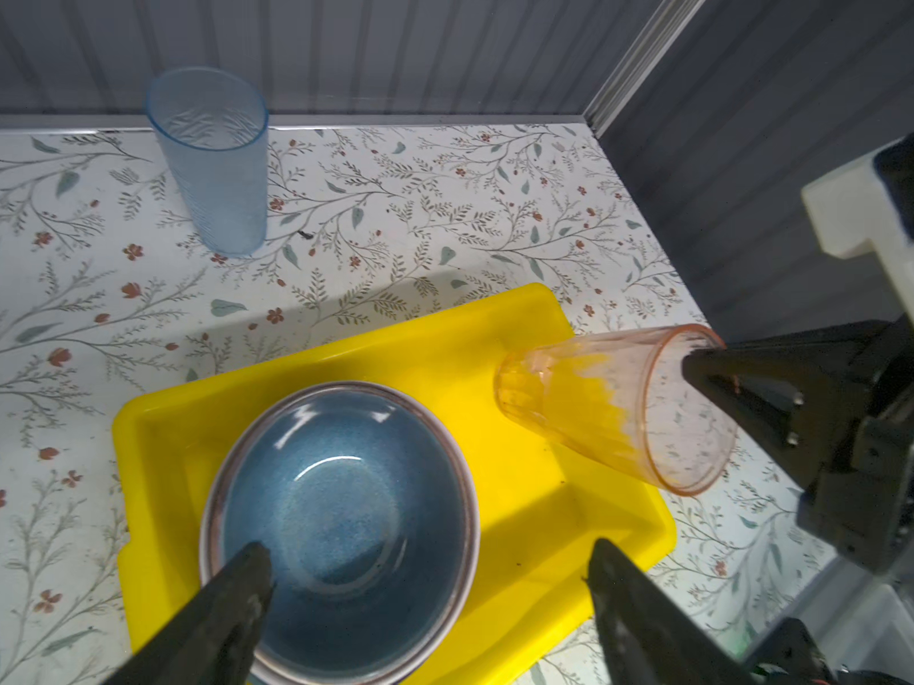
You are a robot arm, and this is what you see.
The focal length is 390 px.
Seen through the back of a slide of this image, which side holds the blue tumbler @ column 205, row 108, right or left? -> right
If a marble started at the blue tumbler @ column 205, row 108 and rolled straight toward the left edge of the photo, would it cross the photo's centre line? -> no
